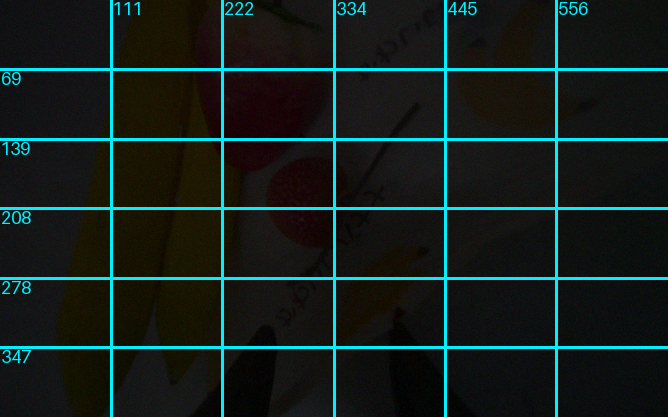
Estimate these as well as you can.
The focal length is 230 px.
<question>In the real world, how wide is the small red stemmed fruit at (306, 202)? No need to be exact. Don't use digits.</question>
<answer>four centimetres</answer>
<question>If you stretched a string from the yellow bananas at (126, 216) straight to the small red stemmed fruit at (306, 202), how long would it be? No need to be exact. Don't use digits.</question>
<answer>nine centimetres</answer>
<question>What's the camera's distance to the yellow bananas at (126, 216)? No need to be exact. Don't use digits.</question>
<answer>eleven centimetres</answer>
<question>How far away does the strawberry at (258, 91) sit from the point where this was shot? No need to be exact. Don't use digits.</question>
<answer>ten centimetres</answer>
